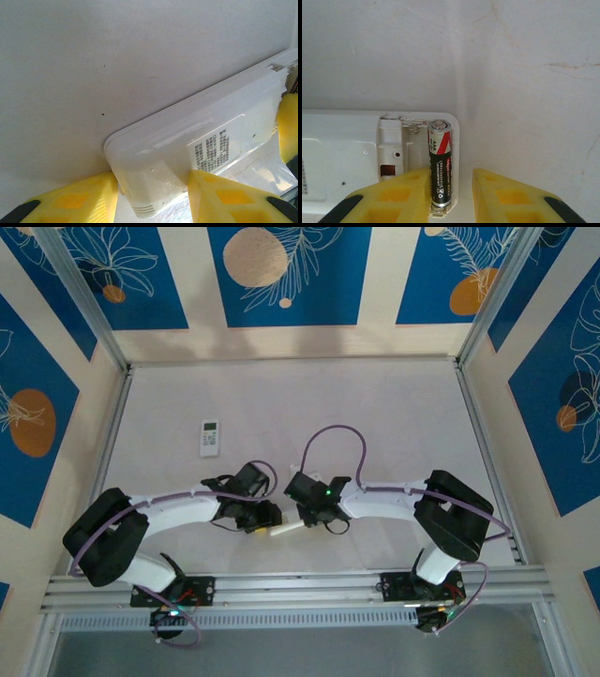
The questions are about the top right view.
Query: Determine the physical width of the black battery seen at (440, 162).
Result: 1.0 cm
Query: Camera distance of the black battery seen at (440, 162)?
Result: 8.4 cm
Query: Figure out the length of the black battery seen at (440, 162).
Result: 4.3 cm
